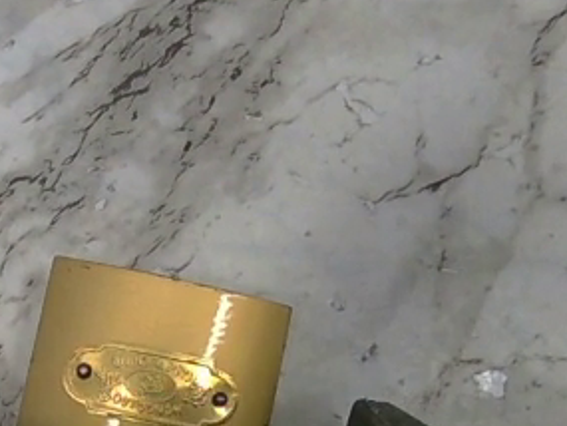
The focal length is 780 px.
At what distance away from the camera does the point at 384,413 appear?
0.138m

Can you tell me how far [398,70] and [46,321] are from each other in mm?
95

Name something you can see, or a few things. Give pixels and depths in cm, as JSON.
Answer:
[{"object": "worktop", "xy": [472, 74], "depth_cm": 18.6}]

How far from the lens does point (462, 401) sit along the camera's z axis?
16.9 cm

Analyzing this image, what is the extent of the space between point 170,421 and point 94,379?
16 millimetres

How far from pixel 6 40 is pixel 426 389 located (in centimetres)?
11.7

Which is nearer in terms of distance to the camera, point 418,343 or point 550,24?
point 418,343

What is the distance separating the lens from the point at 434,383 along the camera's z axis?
16.9 cm

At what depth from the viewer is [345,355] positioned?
0.167 metres

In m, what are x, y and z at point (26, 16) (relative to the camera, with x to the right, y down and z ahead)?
(-0.056, -0.043, 0.170)

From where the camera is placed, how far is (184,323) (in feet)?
0.472

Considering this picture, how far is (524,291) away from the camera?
177mm

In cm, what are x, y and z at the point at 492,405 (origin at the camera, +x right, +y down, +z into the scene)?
(4.4, 4.1, 17.0)

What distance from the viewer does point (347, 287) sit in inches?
6.69

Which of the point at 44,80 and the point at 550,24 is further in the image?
the point at 550,24

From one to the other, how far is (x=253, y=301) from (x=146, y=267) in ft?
0.089

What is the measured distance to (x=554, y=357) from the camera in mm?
175
